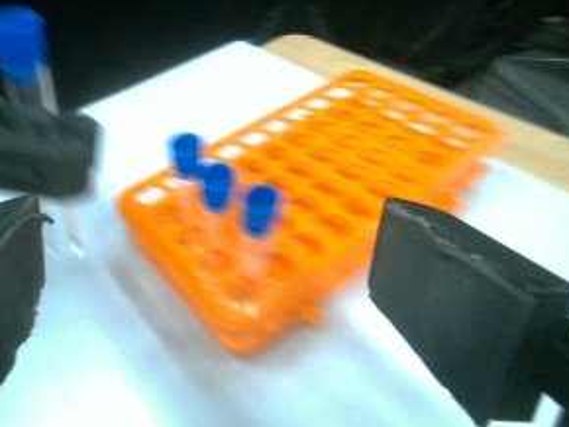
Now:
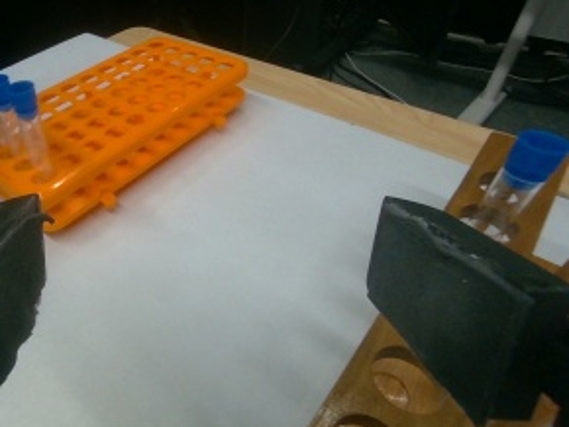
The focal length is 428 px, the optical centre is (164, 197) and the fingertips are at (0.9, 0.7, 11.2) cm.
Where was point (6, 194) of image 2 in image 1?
[180, 285]
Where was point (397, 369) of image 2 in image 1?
out of view
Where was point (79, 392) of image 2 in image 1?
out of view
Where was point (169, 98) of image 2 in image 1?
[399, 176]
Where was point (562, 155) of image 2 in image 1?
out of view
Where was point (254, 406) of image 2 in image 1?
out of view
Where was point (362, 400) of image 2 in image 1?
out of view
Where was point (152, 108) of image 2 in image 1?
[378, 190]
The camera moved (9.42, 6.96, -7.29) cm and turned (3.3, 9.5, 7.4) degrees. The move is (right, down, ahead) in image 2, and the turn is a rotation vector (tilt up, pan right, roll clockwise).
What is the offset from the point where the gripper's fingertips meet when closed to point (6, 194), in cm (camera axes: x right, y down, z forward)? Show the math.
Same point in image 1: (180, 285)
Lens distortion: small
Without the rotation = (180, 285) rotated by (-3.3, -9.5, -7.4) degrees = (122, 313)
Shift in y = 313 - 194 = 119 px
Pixels from centre = 313 - 197 = 116 px
Depth = (focal length × move down - pixels from centre × move ahead) / shift = (428 × 6.96 - 116 × (-7.29)) / 119 = (2978.88 - (-845.64)) / 119 = 3824.52 / 119 = 32.1 cm
Right of the camera = (x - centre x) × depth / focal length = (6 - 164) × 32.1 / 428 = -11.8 cm
Down from the camera = (y - centre y) × depth / focal length = (194 - 197) × 32.1 / 428 = -0.2 cm
From the fingertips = (right, down, depth) - fingertips = (-11.8, -0.2, 32.1) - (0.9, 0.7, 11.2) = (-12.7, -0.9, 20.9) cm
Is that point where the fingertips would close? no
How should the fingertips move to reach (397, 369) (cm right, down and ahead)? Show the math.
Same point in image 1: out of view, so can't triangulate
Depth ≈ 18.4 cm
Right of the camera = (x - centre x) × depth / focal length = (397 - 164) × 18.4 / 428 = 10.0 cm
Down from the camera = (y - centre y) × depth / focal length = (369 - 197) × 18.4 / 428 = 7.4 cm
From the fingertips = (right, down, depth) - fingertips = (10.0, 7.4, 18.4) - (0.9, 0.7, 11.2) = (9.1, 6.7, 7.2) cm
Is that point where the fingertips would close? no
